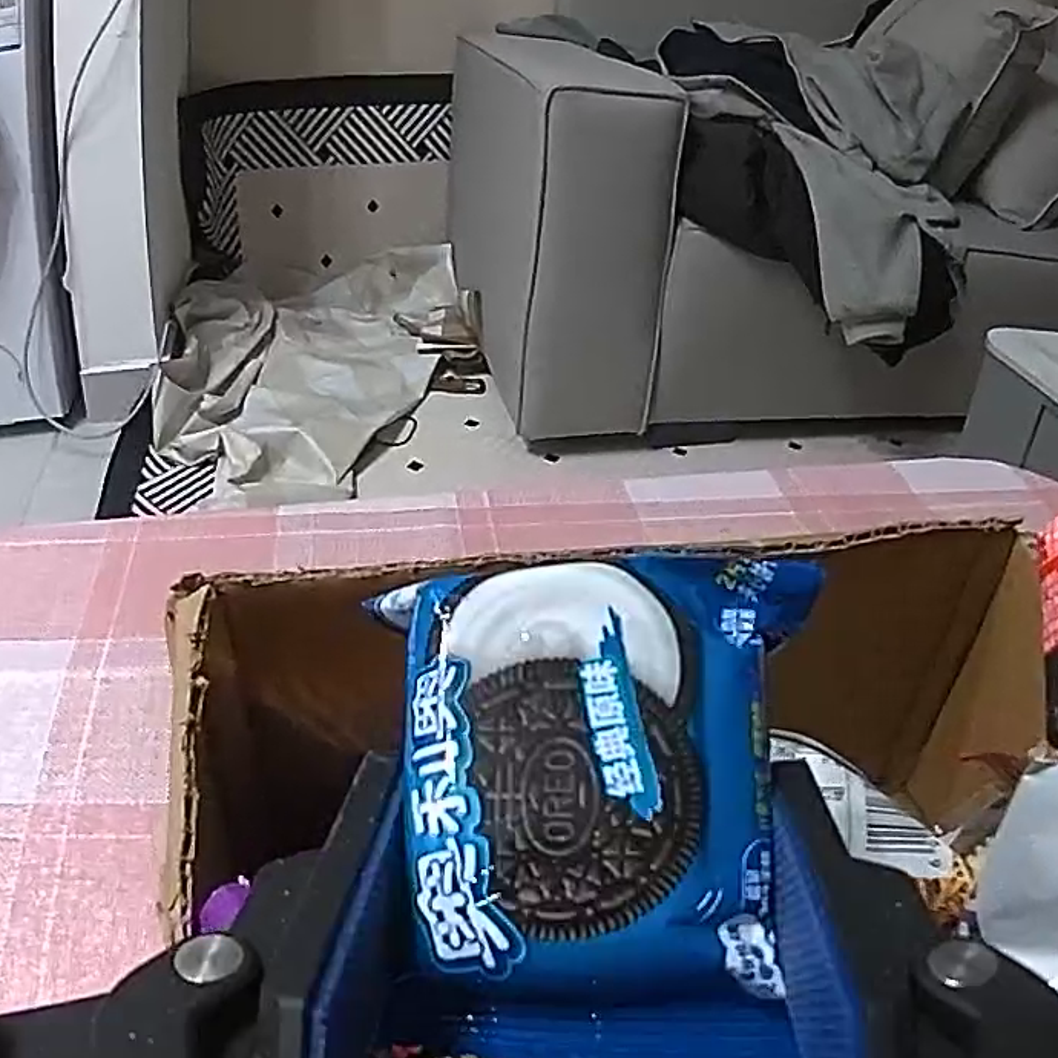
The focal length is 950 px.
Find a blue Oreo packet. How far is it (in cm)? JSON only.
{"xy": [583, 749], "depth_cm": 10.2}
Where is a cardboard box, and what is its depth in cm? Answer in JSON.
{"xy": [916, 664], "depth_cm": 28.5}
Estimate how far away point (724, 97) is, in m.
1.807
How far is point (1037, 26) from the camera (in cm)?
190.2
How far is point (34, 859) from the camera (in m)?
0.271
